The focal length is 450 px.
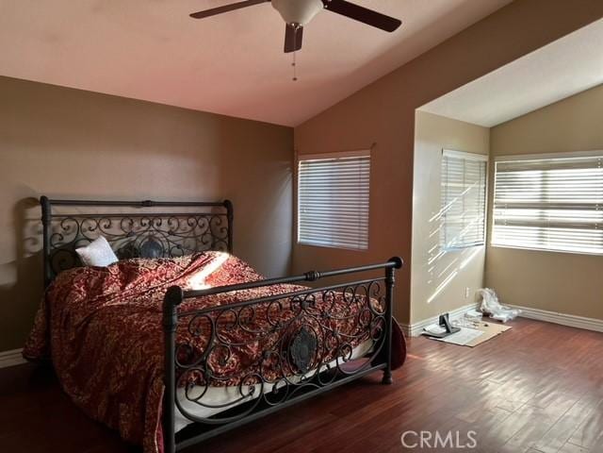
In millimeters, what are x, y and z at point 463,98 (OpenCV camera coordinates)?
(1601, -1265, 4492)

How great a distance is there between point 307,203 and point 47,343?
3171 millimetres

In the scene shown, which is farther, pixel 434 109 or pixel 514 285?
pixel 514 285

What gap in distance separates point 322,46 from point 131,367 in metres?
2.90

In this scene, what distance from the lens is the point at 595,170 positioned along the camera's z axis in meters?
4.94

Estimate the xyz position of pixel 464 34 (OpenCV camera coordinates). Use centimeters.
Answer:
(146, -173, 409)

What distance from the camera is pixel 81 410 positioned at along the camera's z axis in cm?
291

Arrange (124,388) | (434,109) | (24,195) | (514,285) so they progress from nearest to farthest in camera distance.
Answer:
(124,388) → (24,195) → (434,109) → (514,285)

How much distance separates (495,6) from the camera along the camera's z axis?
3771mm

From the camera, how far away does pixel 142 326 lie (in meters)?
2.63

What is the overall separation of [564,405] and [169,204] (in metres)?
3.68

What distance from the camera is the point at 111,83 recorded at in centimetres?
390

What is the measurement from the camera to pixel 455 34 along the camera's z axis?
13.5ft

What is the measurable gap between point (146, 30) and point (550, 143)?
14.6ft

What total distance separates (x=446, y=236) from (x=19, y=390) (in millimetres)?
4227

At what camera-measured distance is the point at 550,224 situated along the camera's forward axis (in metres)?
5.31

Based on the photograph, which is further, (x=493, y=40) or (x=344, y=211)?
(x=344, y=211)

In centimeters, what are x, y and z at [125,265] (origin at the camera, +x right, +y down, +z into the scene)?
(-143, 32, 369)

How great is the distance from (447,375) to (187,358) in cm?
225

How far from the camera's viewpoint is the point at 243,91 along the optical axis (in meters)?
4.49

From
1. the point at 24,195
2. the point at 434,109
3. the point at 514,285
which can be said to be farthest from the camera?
the point at 514,285

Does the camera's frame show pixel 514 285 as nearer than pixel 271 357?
No

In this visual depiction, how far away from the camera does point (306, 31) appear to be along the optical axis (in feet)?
11.8
